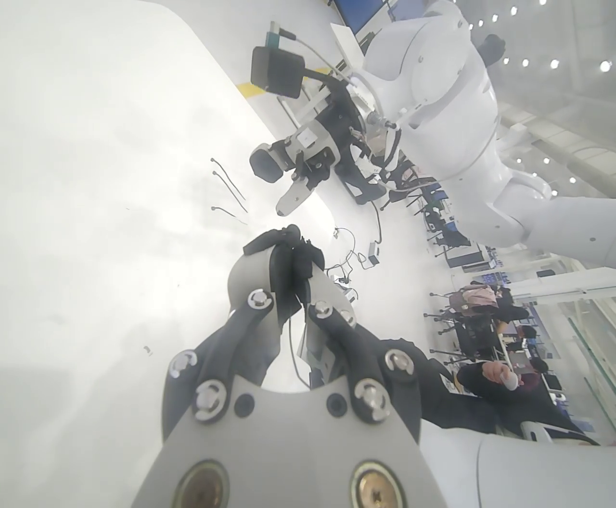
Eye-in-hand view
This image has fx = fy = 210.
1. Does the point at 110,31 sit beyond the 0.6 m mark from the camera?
No
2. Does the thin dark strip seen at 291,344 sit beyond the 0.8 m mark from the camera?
No
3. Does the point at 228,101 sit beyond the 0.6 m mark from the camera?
No
